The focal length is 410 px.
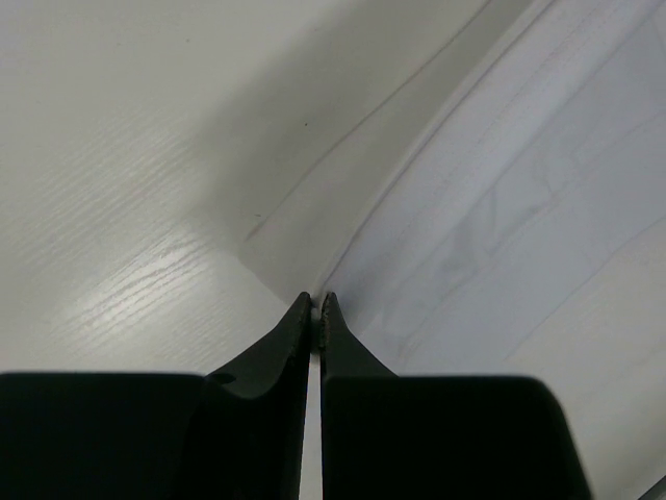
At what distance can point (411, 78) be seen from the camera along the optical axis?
265mm

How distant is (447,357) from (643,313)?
0.592 feet

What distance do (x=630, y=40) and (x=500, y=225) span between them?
160 mm

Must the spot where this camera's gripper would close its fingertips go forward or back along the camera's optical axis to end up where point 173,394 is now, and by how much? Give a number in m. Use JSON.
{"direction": "back", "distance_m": 0.117}

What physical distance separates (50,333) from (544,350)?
1.148ft

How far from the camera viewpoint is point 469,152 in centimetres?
27.2

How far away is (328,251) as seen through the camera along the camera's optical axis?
27.3 cm

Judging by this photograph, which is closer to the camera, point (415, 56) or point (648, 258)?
point (415, 56)

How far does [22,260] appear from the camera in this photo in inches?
9.32

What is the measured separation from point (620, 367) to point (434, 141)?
25.8 centimetres

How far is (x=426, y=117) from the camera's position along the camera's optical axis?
271mm

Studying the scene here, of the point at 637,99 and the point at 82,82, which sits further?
the point at 637,99

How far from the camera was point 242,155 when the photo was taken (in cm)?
25.2

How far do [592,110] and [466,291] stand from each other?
0.158 meters

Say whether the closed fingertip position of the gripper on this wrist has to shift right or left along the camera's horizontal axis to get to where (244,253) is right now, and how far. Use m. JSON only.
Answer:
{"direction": "left", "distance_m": 0.051}

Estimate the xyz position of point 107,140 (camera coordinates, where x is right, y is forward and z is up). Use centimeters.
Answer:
(-13.1, 23.6, 6.6)

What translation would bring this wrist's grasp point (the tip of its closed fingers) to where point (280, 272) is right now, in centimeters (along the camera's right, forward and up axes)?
(-2.8, 11.9, 0.5)

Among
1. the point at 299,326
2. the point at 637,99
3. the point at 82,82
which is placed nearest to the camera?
the point at 299,326

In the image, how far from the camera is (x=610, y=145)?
11.93 inches

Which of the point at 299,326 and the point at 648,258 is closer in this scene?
the point at 299,326

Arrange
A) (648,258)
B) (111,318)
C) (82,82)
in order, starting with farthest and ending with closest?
(648,258)
(111,318)
(82,82)

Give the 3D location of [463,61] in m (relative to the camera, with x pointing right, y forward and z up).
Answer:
(0.087, 0.271, 0.128)

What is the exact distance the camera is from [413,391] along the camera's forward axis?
3.3 centimetres

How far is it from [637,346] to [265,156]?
0.343 meters

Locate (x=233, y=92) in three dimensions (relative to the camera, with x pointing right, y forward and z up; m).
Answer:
(-0.060, 0.245, 0.097)

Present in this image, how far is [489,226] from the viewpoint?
0.290m

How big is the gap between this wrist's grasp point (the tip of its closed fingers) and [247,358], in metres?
0.064
